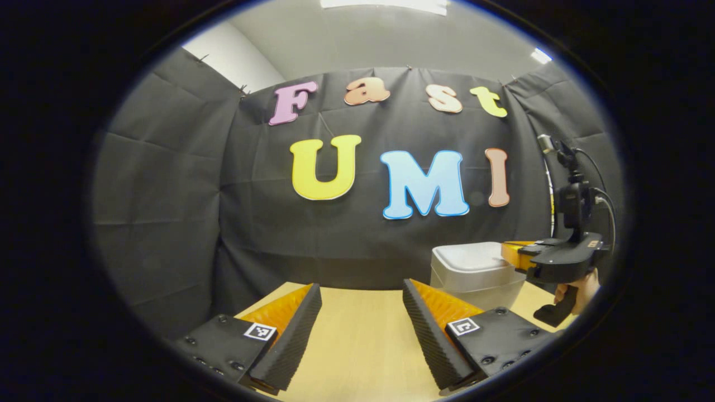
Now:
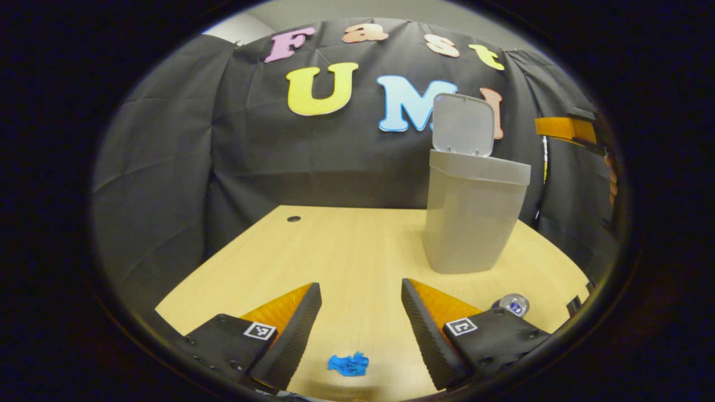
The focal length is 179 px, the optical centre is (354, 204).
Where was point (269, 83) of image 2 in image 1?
[274, 153]
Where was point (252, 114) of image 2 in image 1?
[258, 189]
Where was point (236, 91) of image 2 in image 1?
[243, 160]
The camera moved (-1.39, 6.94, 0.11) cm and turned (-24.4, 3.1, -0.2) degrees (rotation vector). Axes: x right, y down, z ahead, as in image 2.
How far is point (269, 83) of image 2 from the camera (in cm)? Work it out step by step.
In image 1: (274, 153)
Lens distortion: too large to triangulate
Depth ≈ 43.1 cm
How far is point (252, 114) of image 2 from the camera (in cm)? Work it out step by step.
In image 1: (258, 189)
Lens distortion: too large to triangulate
Depth ≈ 48.1 cm
